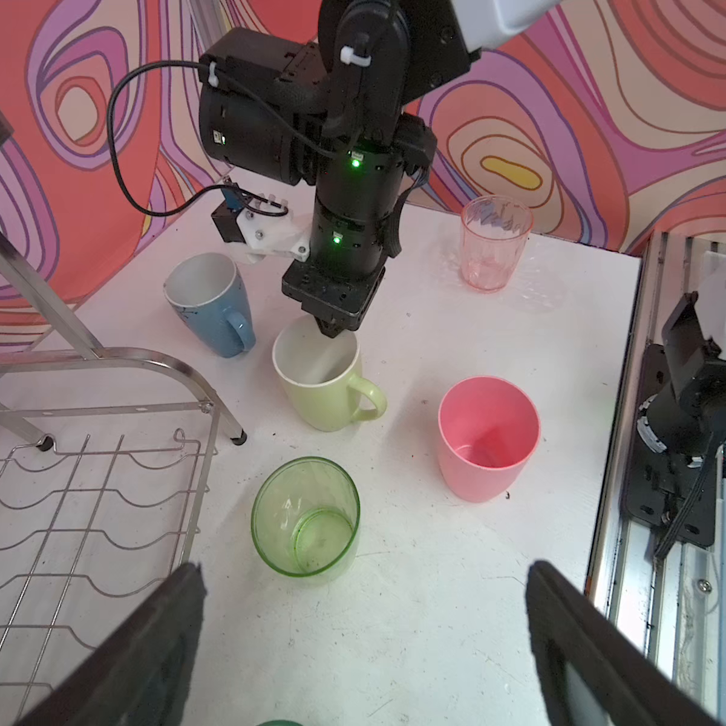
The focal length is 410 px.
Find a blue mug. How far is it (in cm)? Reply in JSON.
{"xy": [213, 306], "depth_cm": 43.2}
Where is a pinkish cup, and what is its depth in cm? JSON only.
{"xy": [487, 417], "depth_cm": 38.0}
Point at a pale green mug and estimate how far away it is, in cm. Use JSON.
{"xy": [326, 406], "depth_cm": 39.9}
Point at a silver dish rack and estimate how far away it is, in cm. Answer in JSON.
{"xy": [43, 530], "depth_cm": 40.8}
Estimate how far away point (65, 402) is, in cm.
50.3
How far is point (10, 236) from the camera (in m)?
0.535
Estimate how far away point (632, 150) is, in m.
0.519
